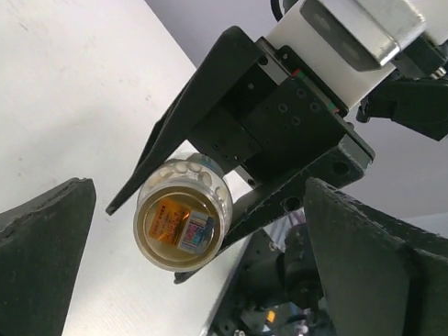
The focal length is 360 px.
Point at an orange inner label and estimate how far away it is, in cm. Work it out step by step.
Pixel: (171, 212)
Edge pixels: (160, 240), (176, 202)
Size in the image = sqrt((176 - 160)^2 + (240 - 202)^2) = 41 px
Real size ≈ 1.8 cm
Distance from the camera = focal length * real size / size in the image = 360 * 1.8 / 41 = 15.8 cm
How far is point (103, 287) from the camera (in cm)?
35.5
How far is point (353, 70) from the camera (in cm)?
17.7
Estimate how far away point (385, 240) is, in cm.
8.3
